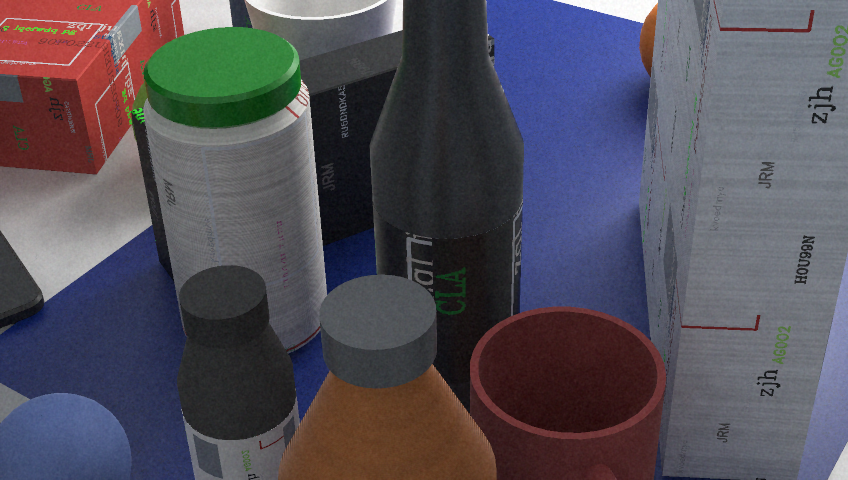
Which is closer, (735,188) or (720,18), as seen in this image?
(720,18)

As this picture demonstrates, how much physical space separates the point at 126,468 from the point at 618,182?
0.33 m

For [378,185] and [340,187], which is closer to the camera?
[378,185]

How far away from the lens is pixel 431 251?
1.571ft

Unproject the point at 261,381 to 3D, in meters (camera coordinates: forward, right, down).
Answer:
(0.440, -0.057, 0.050)

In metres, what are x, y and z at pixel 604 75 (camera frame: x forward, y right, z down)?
(0.805, 0.116, -0.106)

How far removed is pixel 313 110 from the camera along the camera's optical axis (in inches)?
24.21

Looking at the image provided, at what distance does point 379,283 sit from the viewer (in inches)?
12.94

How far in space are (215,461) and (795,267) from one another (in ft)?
0.73

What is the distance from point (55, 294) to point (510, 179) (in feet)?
0.92

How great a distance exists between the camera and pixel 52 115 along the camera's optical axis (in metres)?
0.71

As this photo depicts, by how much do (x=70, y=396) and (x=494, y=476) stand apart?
220 mm

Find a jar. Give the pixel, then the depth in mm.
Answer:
[239,167], 520 mm

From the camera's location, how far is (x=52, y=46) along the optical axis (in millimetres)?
721

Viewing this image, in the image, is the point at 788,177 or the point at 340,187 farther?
the point at 340,187

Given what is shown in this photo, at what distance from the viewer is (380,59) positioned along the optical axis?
2.086ft

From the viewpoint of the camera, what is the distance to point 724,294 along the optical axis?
467 millimetres

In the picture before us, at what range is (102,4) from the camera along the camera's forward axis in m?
0.76
